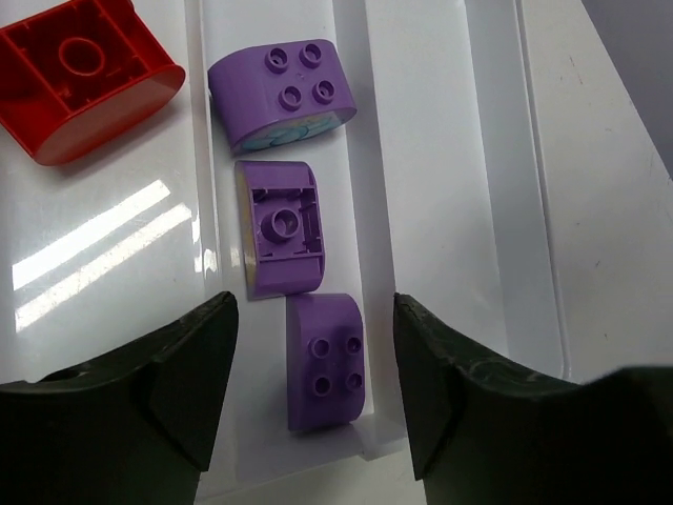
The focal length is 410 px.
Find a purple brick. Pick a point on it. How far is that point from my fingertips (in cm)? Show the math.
Where the fingertips would meet: pixel (313, 303), depth ≈ 14.9 cm
Purple brick: pixel (326, 349), depth ≈ 18.5 cm
Ahead = object depth - fingertip depth = 18.5 - 14.9 = 3.6 cm
Right of the fingertips ≈ 0.4 cm
Down from the fingertips ≈ 2.5 cm
Straight-line distance = sqrt(ahead^2 + right^2 + down^2) = sqrt(3.6^2 + 0.4^2 + 2.5^2) = 4.4 cm
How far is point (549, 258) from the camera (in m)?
0.233
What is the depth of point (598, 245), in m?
0.321
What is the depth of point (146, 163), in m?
0.178
